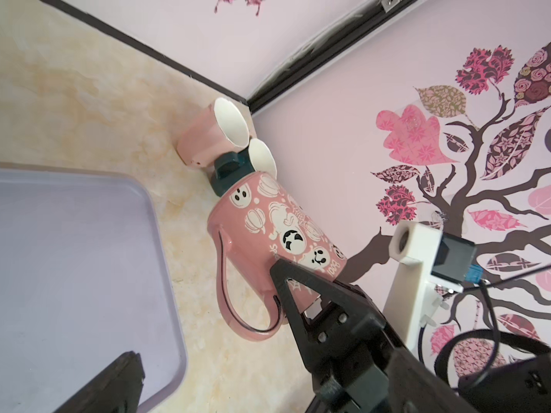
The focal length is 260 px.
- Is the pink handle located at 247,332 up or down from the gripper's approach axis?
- Shift down.
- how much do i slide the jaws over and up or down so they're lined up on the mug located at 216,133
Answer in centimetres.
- I'd say 7.0cm left and 2.1cm up.
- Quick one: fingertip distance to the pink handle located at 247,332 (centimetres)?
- Around 11.0cm, I'd say.
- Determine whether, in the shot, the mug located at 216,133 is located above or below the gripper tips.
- The mug located at 216,133 appears above the gripper tips in the shot.
